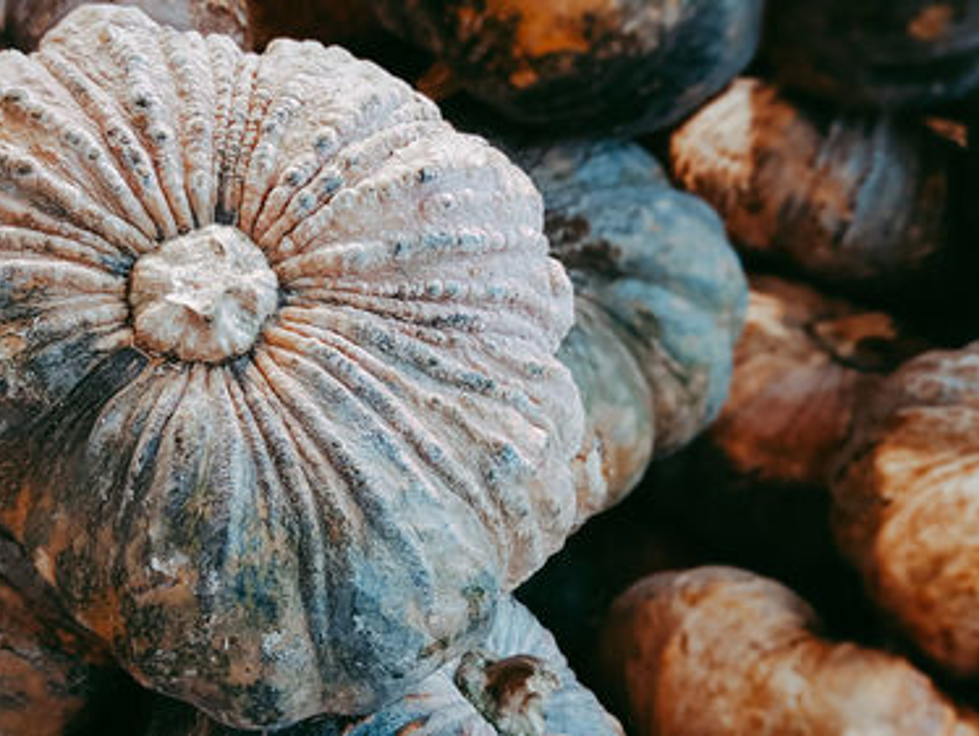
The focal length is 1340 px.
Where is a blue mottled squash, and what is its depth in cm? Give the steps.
Position in the image: (637, 302)
Opposite edges: (608, 142), (666, 451)
Size in pixels = sqrt((666 - 608)^2 + (451 - 142)^2) = 314 px
Physical size: about 12.0 cm
Distance from the camera = focal length * physical size / size in pixels = 1340 * 12.0 / 314 = 51.2 cm
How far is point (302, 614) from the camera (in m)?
0.329
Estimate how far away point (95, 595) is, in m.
0.335
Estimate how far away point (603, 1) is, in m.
0.461
